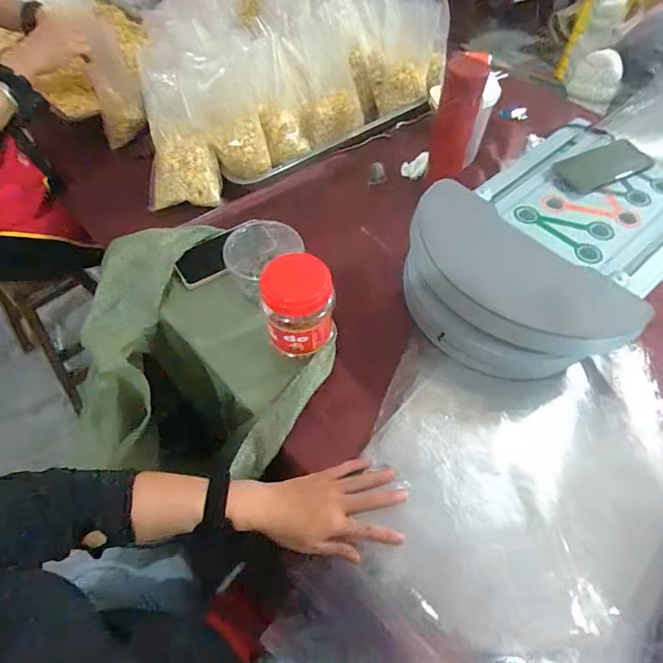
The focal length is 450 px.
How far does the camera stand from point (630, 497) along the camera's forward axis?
19.73 inches

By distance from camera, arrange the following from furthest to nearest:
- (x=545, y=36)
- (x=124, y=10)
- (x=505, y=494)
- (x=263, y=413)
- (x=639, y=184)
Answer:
1. (x=545, y=36)
2. (x=124, y=10)
3. (x=639, y=184)
4. (x=263, y=413)
5. (x=505, y=494)

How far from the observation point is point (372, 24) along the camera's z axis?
86.1 cm

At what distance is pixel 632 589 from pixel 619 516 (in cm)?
7.3

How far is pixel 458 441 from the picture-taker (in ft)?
1.817

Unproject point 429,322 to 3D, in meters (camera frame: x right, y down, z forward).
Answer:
(0.133, -0.012, 0.618)

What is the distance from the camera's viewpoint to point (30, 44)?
2.588 feet

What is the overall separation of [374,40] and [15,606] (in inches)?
38.17

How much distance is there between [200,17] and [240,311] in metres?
0.619

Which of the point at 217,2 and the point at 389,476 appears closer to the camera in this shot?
the point at 389,476

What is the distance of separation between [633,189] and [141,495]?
807 millimetres

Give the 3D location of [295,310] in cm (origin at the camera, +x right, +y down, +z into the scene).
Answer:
(-4.2, -2.5, 53.3)

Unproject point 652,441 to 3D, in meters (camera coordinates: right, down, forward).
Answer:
(0.381, 0.130, 0.538)

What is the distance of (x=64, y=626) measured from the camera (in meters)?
0.378

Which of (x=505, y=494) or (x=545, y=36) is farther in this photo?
(x=545, y=36)

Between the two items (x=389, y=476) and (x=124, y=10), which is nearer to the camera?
(x=389, y=476)

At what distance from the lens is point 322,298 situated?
21.29 inches

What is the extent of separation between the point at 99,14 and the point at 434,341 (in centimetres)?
114.6

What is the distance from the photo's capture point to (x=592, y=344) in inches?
21.25

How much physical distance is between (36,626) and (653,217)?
34.87 inches

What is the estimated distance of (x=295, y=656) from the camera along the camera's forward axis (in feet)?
1.584

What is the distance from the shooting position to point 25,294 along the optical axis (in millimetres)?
911

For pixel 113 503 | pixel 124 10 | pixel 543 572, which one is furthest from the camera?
pixel 124 10
